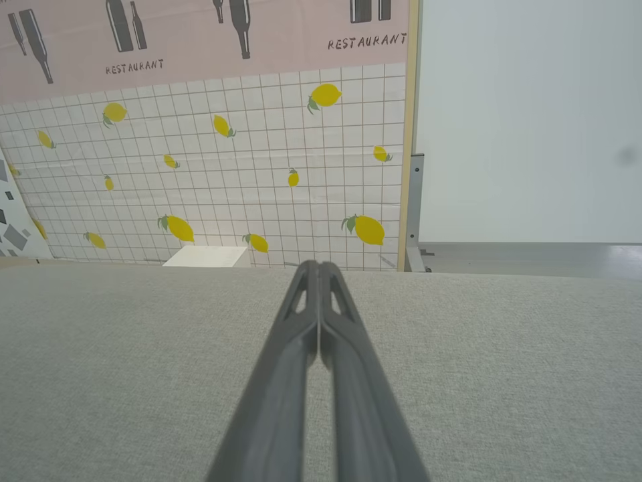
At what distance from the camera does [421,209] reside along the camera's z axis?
3.531ft

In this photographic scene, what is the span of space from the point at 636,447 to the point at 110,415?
375 mm

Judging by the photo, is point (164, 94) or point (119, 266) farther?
point (164, 94)

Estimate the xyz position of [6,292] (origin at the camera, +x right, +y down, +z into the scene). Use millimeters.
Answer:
(-454, 75, 444)

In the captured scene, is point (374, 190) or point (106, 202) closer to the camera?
point (374, 190)

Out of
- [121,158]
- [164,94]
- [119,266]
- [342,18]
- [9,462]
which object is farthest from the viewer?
[121,158]

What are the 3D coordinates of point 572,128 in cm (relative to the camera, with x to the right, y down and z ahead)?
(69.0, -30.9, 90.9)

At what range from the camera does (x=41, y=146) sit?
975 mm

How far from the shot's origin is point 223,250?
102.0 centimetres

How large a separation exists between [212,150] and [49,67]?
0.512 meters

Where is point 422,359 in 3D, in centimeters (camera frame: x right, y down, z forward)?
(8.8, 10.2, 28.9)

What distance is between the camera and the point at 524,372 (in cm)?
27.2

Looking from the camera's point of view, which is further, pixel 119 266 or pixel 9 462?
pixel 119 266

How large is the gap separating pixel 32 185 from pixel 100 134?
374 millimetres

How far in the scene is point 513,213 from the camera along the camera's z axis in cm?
103.8

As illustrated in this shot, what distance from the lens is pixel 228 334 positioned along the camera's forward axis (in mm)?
330

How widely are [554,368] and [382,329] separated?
14.2 cm

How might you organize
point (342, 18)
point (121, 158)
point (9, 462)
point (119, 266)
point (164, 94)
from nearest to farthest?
1. point (9, 462)
2. point (119, 266)
3. point (342, 18)
4. point (164, 94)
5. point (121, 158)

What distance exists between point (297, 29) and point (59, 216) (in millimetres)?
1010

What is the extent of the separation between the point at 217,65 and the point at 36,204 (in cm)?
84.8

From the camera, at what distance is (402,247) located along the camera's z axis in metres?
0.944

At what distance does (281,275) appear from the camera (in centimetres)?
45.5

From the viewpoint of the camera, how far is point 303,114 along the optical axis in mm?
827
